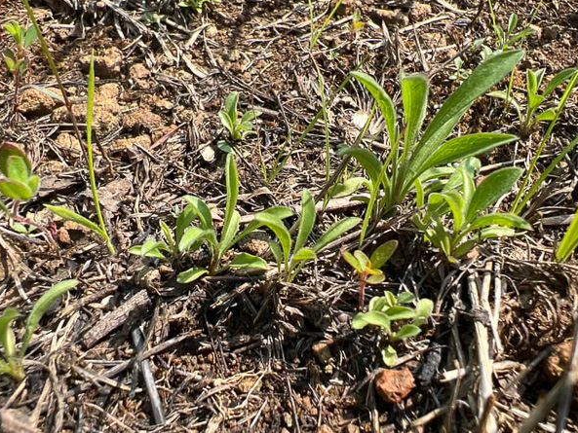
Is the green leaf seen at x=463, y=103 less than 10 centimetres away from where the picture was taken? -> nope
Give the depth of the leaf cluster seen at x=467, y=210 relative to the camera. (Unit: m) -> Around 0.212 metres.
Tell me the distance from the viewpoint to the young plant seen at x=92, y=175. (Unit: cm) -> It's about 20.7 centimetres away.
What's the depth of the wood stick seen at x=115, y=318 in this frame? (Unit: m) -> It's about 0.208 metres away.
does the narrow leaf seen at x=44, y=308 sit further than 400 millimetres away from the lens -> nope
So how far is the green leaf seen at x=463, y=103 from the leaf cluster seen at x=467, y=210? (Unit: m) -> It comes to 0.039 metres.
